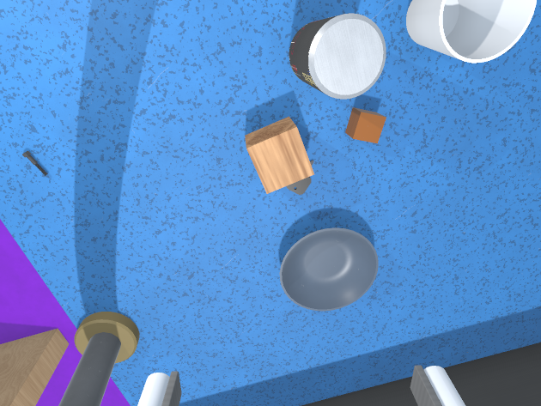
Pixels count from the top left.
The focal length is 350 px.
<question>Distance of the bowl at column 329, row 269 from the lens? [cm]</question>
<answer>I'd say 52.5 cm.</answer>
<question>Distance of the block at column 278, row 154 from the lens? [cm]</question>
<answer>I'd say 38.8 cm.</answer>
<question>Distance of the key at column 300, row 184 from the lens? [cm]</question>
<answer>I'd say 46.5 cm.</answer>
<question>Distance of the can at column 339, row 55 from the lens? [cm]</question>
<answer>I'd say 29.2 cm.</answer>
